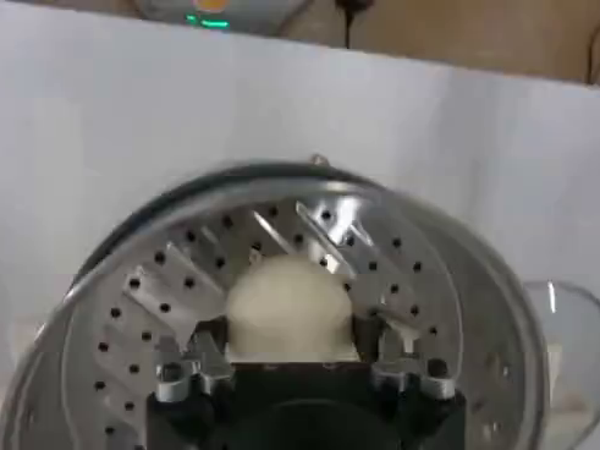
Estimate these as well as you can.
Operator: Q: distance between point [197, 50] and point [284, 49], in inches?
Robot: ~3.1 inches
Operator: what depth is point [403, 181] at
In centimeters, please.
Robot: Looks like 43.2 centimeters.
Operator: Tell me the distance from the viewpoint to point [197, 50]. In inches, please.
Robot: Maybe 14.0 inches.
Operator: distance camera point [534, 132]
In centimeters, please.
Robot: Depth: 45.8 centimeters.
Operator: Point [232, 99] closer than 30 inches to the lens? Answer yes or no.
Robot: Yes
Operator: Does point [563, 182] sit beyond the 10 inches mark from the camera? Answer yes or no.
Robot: Yes
